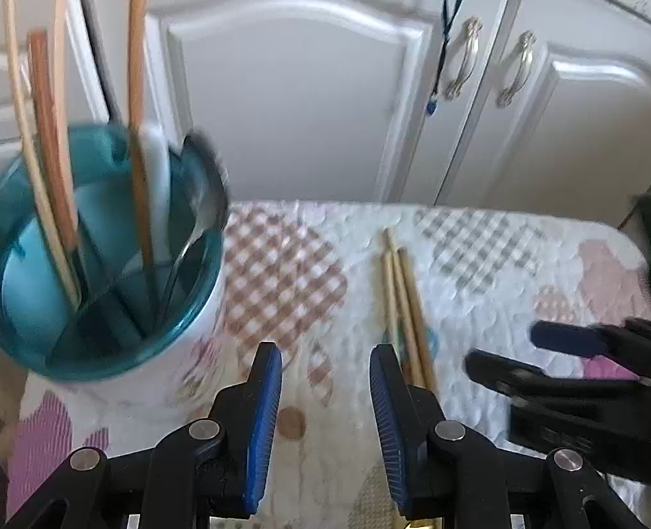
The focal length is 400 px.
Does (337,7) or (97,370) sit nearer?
(97,370)

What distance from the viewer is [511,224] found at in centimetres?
34.7

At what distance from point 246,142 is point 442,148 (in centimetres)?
25.6

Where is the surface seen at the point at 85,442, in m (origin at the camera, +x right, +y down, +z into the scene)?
(-0.157, 0.116, 0.207)

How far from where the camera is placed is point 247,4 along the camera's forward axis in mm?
329

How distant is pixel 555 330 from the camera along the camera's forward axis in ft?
0.73

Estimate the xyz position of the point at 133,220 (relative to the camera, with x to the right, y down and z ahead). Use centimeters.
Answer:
(-10.5, -2.4, 20.0)

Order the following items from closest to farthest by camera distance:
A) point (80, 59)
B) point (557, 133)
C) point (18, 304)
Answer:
1. point (18, 304)
2. point (80, 59)
3. point (557, 133)

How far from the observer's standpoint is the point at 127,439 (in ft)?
0.70

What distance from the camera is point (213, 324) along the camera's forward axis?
171 mm

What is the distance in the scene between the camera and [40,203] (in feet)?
0.53

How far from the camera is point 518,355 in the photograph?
0.27 metres

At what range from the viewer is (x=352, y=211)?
339mm

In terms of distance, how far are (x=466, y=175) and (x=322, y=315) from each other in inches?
14.82

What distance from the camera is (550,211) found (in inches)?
24.37

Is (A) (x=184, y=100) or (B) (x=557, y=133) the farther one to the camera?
(B) (x=557, y=133)

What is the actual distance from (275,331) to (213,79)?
29.8 centimetres

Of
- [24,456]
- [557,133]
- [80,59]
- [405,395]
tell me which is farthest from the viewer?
[557,133]

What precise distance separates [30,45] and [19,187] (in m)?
0.07

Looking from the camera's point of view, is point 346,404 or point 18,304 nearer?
point 18,304

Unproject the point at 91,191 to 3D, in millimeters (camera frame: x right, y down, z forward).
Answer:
(-128, -40, 188)

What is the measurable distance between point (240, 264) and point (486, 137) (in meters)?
0.38

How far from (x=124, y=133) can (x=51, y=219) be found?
0.193ft
